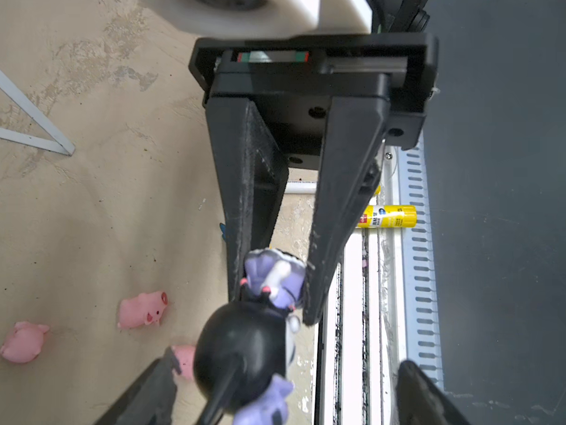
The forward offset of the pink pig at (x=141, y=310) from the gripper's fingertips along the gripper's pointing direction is 7 inches.
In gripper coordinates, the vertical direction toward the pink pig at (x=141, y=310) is down.
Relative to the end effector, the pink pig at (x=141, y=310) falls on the left.
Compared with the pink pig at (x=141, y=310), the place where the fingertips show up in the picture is lower.
